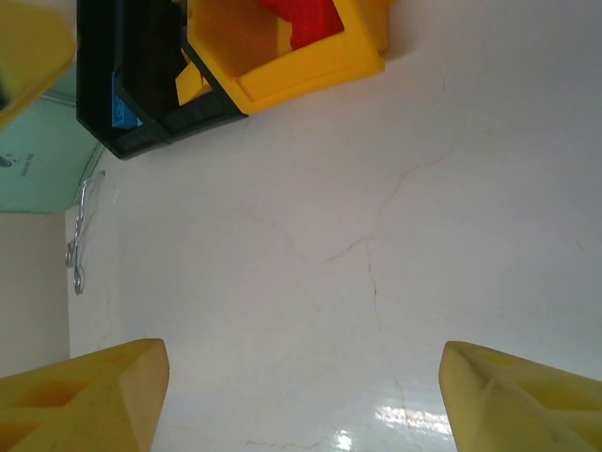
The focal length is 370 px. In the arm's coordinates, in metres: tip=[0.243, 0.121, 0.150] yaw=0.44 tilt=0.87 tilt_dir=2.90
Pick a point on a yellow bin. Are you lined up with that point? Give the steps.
Yellow bin: pixel (241, 40)
Where the gripper would land, going straight down: (478, 297)
Gap right in the image ≈ -0.149 m
Gap up in the image ≈ 0.175 m
Image right, in the arm's axes = (cos(yaw), sin(yaw)) = (cos(0.44), sin(0.44)) = (0.905, 0.426)
Image up, in the arm's axes = (-sin(yaw), cos(yaw)) = (-0.426, 0.905)
Move = gap right × image right + gap up × image up = -0.149 × (0.905, 0.426) + 0.175 × (-0.426, 0.905) = (-0.209, 0.095) m
Target = tip + move = (0.243, 0.121) + (-0.209, 0.095) = (0.034, 0.216) m
Length of the move = √((-0.209)² + 0.095²) = 0.230 m
Lined up (within 0.02 m)? 0.230 ≥ 0.02, so no
